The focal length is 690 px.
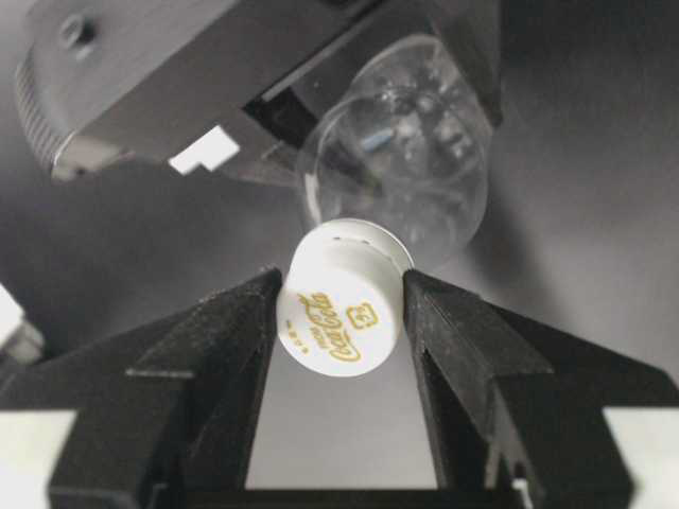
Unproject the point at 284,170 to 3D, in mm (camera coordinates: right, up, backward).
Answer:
(-20, 38, -273)

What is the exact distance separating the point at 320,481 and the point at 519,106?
28.7 cm

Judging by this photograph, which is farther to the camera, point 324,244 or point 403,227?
point 403,227

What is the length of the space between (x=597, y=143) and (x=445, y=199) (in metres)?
0.142

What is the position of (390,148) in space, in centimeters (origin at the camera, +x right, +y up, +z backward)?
(1.8, 3.7, -22.0)

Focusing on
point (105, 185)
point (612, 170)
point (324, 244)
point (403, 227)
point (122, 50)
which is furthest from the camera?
point (105, 185)

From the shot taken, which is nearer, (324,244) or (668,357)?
(324,244)

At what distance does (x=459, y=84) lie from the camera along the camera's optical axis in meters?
0.277

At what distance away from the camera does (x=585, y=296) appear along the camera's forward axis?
36.5cm

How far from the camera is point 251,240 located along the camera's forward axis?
1.315 feet

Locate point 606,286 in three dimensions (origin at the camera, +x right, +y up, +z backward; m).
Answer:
(0.141, -0.011, -0.359)

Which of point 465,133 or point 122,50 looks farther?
point 465,133

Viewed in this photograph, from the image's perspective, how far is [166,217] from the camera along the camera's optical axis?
40.9 cm

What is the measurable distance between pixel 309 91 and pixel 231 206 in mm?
83

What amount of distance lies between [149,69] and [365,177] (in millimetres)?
97

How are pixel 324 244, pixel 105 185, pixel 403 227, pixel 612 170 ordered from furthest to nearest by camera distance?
pixel 105 185 → pixel 612 170 → pixel 403 227 → pixel 324 244

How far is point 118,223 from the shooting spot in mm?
419

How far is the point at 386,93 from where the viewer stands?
0.758ft

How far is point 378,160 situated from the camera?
0.721 feet

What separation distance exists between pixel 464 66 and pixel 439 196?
0.061m

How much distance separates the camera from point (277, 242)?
1.303ft

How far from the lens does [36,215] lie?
0.432m

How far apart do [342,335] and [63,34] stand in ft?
0.307
